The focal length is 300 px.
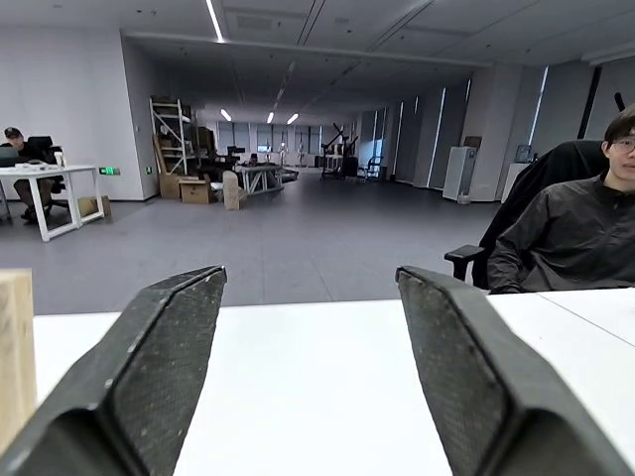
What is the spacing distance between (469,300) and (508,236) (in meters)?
1.273

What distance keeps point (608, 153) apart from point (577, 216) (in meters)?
0.205

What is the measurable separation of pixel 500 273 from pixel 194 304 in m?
1.257

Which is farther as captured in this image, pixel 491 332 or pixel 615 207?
pixel 615 207

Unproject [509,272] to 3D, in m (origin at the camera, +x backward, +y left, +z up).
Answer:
(-1.091, -0.707, -0.053)

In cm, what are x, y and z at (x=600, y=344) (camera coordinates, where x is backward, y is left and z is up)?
(-45.3, -43.5, -13.2)

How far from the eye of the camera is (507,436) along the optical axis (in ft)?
0.210

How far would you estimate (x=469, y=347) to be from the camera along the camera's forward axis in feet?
0.213

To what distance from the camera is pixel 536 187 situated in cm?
121.9

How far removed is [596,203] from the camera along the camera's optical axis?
3.139 ft

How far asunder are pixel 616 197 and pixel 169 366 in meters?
1.320

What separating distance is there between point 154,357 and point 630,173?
1.310 metres

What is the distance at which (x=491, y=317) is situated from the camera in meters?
0.065

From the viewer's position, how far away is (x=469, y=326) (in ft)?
0.211

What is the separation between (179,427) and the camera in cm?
7.4

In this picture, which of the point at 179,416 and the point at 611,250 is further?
the point at 611,250

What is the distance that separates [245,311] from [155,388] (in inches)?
16.90

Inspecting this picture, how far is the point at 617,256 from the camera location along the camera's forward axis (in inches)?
36.36

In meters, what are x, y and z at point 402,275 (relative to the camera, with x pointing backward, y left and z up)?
(-0.098, -0.029, -0.006)

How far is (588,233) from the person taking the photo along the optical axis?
0.964m

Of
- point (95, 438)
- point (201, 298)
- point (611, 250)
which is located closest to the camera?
point (95, 438)

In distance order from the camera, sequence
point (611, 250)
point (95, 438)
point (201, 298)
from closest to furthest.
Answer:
1. point (95, 438)
2. point (201, 298)
3. point (611, 250)
